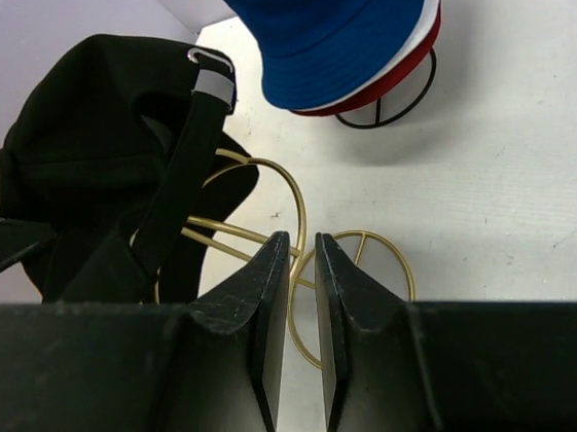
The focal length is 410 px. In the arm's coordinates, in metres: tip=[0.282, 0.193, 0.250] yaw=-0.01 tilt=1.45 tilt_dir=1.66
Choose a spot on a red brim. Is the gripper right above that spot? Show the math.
Red brim: at (407, 66)
Spot straight below the gripper: (484, 339)
Error right in the image ≈ 0.009 m (measured parallel to the ground, though from here the point appears left of the landing spot)
Error up in the image ≈ 0.216 m
Image right, in the arm's axes = (cos(yaw), sin(yaw)) = (cos(-0.01), sin(-0.01)) = (1.000, -0.010)
Image up, in the arm's axes = (-sin(yaw), cos(yaw)) = (0.010, 1.000)
Move = error right * image right + error up * image up = 0.009 * (1.000, -0.010) + 0.216 * (0.010, 1.000) = (0.011, 0.216) m
Target = tip + move = (0.282, 0.193) + (0.011, 0.216) = (0.293, 0.409) m
Distance to move = sqrt(0.011^2 + 0.216^2) = 0.216 m
Lined up (within 0.02 m)? 0.216 >= 0.02, so no
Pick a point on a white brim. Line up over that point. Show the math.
White brim: at (428, 11)
Spot straight below the gripper: (484, 339)
Error right in the image ≈ 0.038 m (measured parallel to the ground, though from here the point appears left of the landing spot)
Error up in the image ≈ 0.267 m
Image right, in the arm's axes = (cos(yaw), sin(yaw)) = (cos(-0.01), sin(-0.01)) = (1.000, -0.010)
Image up, in the arm's axes = (-sin(yaw), cos(yaw)) = (0.010, 1.000)
Move = error right * image right + error up * image up = 0.038 * (1.000, -0.010) + 0.267 * (0.010, 1.000) = (0.041, 0.267) m
Target = tip + move = (0.282, 0.193) + (0.041, 0.267) = (0.323, 0.460) m
Distance to move = sqrt(0.041^2 + 0.267^2) = 0.270 m
Lined up to begin with (within 0.02 m)? 0.270 >= 0.02, so no
